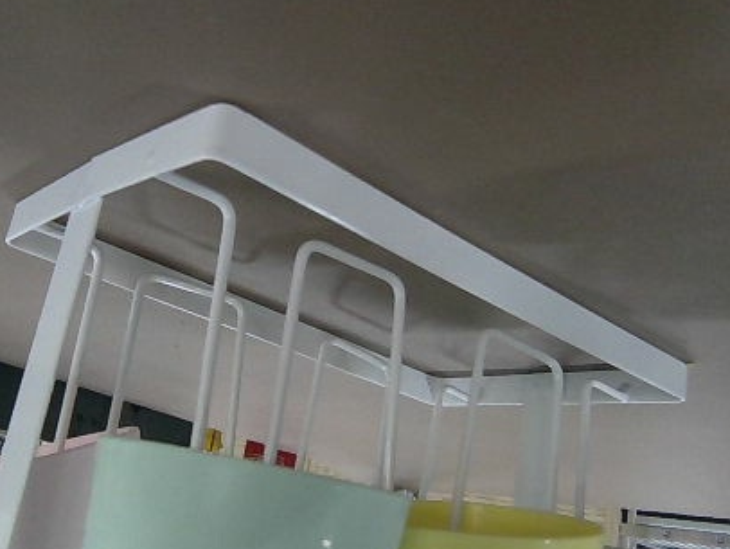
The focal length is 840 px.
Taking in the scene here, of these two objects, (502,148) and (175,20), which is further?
(502,148)

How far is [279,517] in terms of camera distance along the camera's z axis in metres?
0.165

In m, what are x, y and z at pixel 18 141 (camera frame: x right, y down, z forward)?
(-0.098, -0.038, 0.232)

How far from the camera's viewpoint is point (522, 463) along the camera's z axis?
0.366m

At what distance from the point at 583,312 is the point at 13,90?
18.7cm

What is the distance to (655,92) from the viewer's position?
164 millimetres

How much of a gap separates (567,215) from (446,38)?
3.10 inches

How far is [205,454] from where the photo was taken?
0.166m

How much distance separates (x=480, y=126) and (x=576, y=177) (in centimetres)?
3.0

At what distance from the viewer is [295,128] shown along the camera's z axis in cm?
20.0

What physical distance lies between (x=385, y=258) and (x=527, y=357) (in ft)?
0.365

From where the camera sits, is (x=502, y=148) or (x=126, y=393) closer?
(x=502, y=148)

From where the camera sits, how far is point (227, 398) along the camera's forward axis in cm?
59.4

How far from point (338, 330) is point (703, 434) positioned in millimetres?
207

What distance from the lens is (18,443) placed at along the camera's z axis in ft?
0.685

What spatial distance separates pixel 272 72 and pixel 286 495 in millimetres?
88

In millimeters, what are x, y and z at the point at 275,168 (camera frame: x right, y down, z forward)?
(-21, -25, 198)

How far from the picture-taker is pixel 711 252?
22.9cm

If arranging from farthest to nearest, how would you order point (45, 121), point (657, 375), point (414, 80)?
point (657, 375) > point (45, 121) > point (414, 80)

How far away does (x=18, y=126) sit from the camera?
22.3cm

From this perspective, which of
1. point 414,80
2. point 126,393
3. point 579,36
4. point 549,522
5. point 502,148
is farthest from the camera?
point 126,393

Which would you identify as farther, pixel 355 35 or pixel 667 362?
pixel 667 362

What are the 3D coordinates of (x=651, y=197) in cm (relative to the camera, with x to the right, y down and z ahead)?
(6.8, -1.8, 20.5)
